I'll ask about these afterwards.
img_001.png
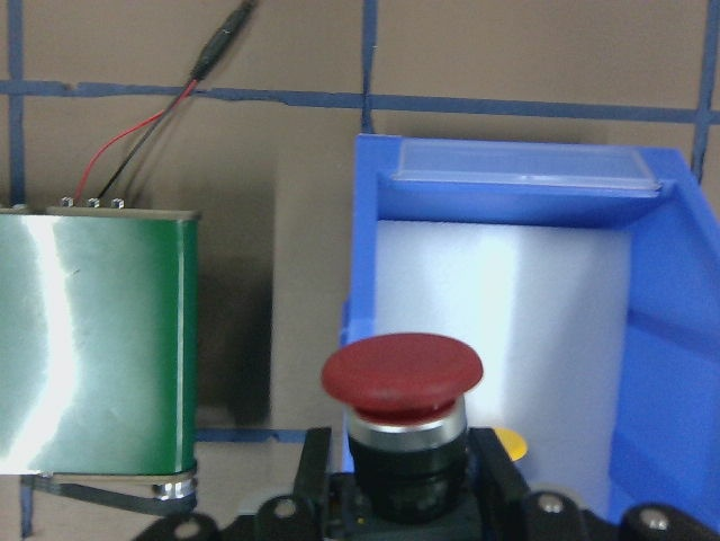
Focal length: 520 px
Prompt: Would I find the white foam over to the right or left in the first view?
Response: right

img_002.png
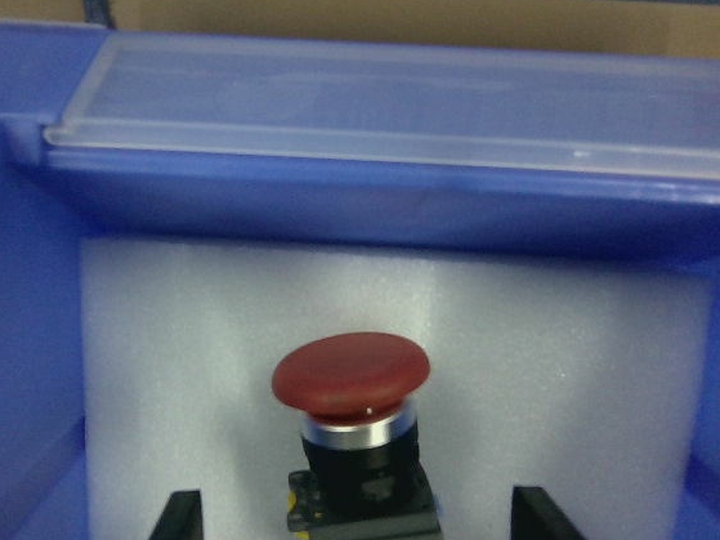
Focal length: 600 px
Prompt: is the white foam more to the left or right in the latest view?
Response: right

